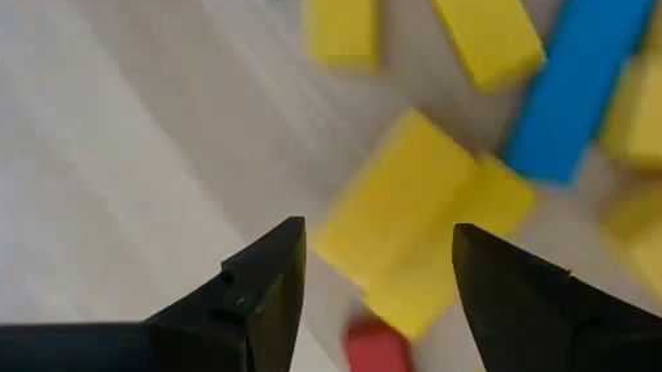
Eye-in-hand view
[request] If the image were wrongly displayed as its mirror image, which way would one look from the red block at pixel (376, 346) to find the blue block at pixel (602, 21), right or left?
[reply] Left.
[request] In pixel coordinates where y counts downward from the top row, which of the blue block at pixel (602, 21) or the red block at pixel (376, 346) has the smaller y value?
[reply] The blue block.
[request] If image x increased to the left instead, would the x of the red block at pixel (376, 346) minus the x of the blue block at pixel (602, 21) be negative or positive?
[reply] Positive.
